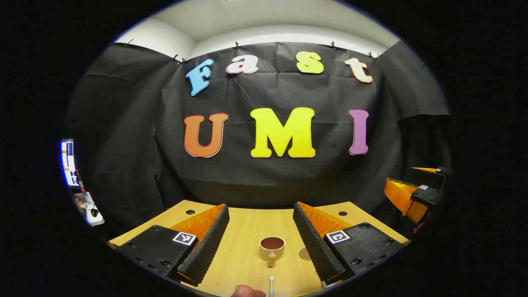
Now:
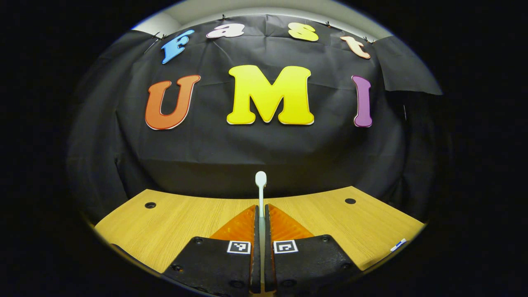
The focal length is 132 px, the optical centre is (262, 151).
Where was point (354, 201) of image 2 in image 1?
[346, 213]
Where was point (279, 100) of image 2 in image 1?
[288, 139]
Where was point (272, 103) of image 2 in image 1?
[283, 142]
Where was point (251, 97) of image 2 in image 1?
[268, 137]
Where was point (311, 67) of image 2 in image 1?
[315, 106]
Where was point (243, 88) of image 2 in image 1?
[262, 129]
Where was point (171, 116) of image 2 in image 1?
[207, 148]
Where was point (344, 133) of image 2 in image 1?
[340, 162]
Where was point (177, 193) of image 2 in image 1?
[211, 204]
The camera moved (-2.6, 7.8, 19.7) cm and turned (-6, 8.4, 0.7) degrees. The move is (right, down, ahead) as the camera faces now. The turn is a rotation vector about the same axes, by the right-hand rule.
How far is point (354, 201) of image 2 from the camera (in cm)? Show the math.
Same point in image 1: (346, 213)
Lens distortion: too large to triangulate
Depth ≈ 40.7 cm
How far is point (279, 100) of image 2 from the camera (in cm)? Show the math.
Same point in image 1: (288, 139)
Lens distortion: too large to triangulate
Depth ≈ 47.5 cm
